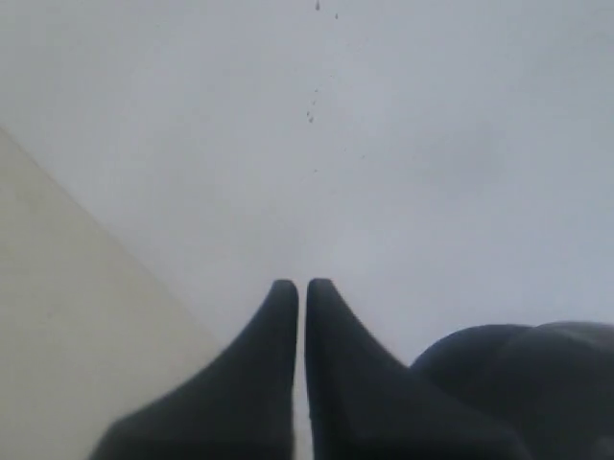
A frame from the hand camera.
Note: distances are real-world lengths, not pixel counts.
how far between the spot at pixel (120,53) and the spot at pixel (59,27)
2.9 in
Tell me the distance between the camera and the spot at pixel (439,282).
28.6 in
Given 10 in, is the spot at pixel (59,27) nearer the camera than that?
no
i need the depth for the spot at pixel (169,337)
24.9 in
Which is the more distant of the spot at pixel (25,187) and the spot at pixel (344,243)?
the spot at pixel (344,243)
